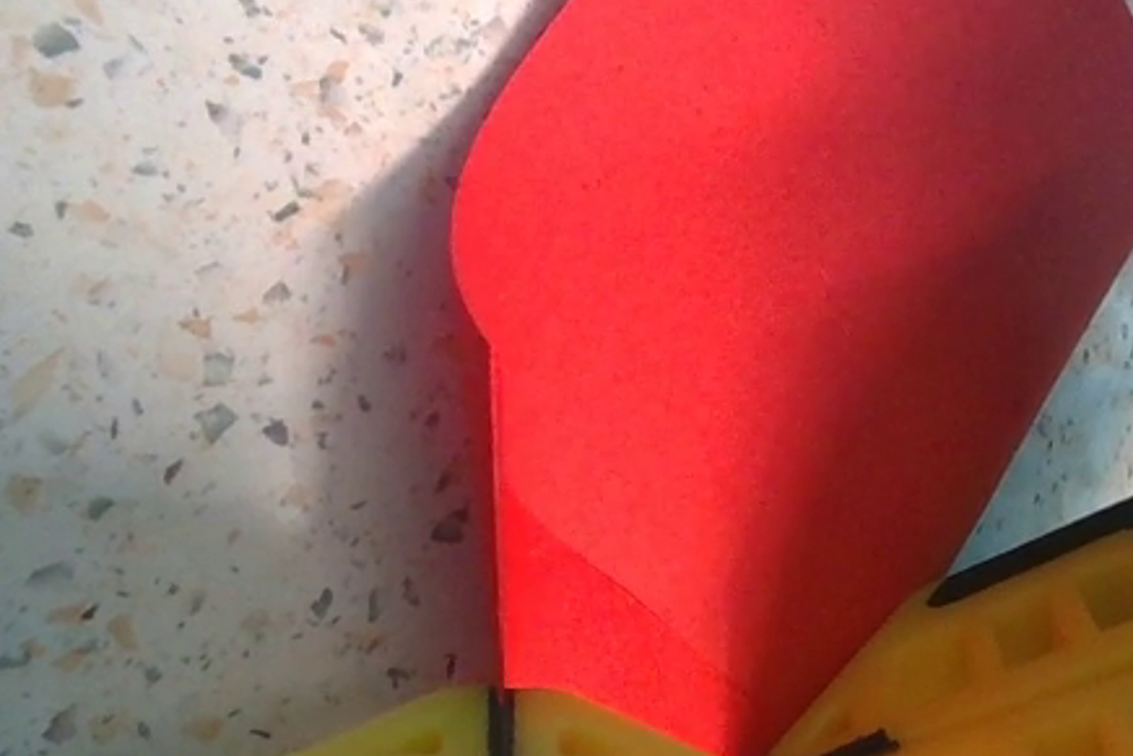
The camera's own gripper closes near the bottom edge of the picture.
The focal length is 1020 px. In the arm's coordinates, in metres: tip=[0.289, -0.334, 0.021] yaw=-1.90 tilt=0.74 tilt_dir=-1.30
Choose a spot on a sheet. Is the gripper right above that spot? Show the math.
Sheet: at (804, 274)
Spot straight below the gripper: (443, 711)
Error right in the picture: about 0.052 m
Error up in the picture: about 0.044 m
Picture right, in the arm's axes = (cos(yaw), sin(yaw)) = (cos(-1.90), sin(-1.90)) = (-0.323, -0.946)
Picture up, in the arm's axes = (-sin(yaw), cos(yaw)) = (0.946, -0.323)
Move = error right * picture right + error up * picture up = 0.052 * (-0.323, -0.946) + 0.044 * (0.946, -0.323) = (0.025, -0.063) m
New position = tip + move = (0.289, -0.334) + (0.025, -0.063) = (0.314, -0.397) m
Distance to move = sqrt(0.025^2 + (-0.063)^2) = 0.068 m
Lined up (within 0.02 m)? 0.068 >= 0.02, so no
